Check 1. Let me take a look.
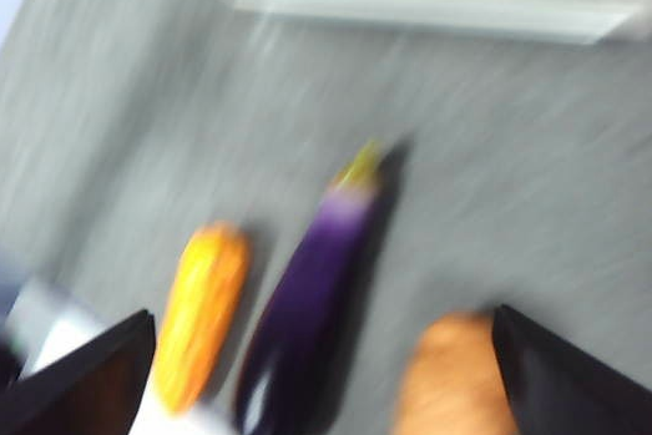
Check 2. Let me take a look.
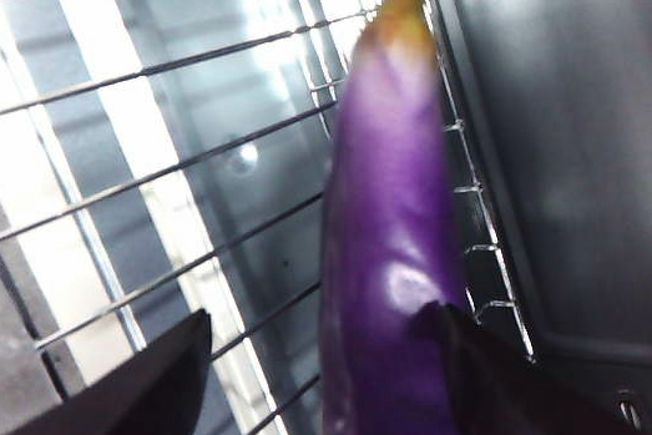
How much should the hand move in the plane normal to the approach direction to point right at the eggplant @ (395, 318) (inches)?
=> right by 0.5, up by 0.2
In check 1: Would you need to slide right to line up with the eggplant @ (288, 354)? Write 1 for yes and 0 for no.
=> 0
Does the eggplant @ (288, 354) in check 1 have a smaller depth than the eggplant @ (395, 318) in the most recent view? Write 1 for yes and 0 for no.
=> 0
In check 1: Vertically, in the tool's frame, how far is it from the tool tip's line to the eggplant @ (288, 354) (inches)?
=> down by 5.2
